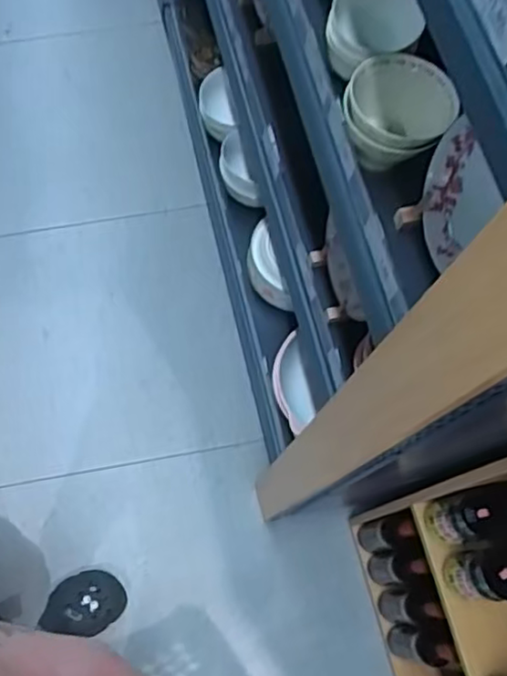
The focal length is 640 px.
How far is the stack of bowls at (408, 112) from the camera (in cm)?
78.1
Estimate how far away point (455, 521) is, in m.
0.914
